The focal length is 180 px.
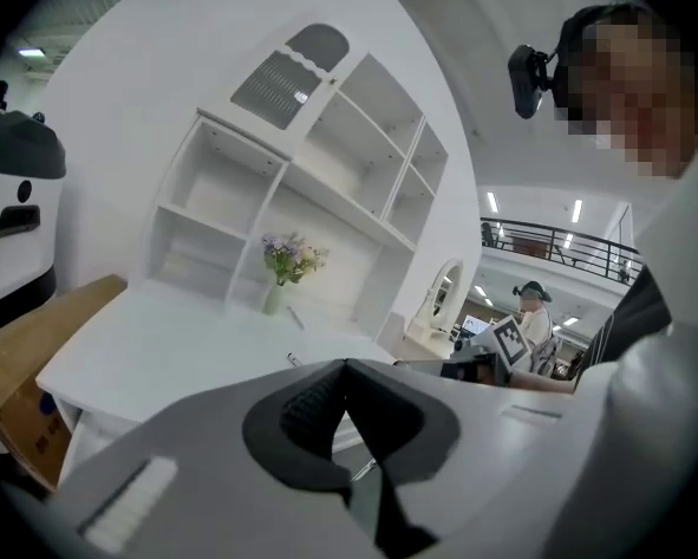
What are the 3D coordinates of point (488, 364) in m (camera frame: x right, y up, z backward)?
(0.175, -0.108, -0.180)

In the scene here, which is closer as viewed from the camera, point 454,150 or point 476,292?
point 454,150

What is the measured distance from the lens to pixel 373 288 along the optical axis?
40.17 inches

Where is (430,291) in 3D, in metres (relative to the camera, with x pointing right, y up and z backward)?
(0.765, -0.114, -1.593)

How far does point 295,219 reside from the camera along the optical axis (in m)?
0.743

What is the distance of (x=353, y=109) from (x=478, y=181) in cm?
495.3

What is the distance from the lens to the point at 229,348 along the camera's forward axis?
0.369 m

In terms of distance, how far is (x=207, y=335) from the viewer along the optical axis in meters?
0.361

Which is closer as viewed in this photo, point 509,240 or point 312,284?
point 312,284

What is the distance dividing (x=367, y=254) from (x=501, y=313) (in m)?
6.252

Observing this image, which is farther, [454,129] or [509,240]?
[509,240]

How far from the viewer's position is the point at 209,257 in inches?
23.21

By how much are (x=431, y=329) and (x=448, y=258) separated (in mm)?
719

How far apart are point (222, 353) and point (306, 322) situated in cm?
43.0

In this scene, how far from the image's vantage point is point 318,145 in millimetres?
682

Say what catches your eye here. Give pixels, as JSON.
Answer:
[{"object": "dark railing", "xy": [556, 244]}, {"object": "cap", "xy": [535, 287]}]

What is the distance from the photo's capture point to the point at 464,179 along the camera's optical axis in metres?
1.499

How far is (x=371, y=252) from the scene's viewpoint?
3.423 ft
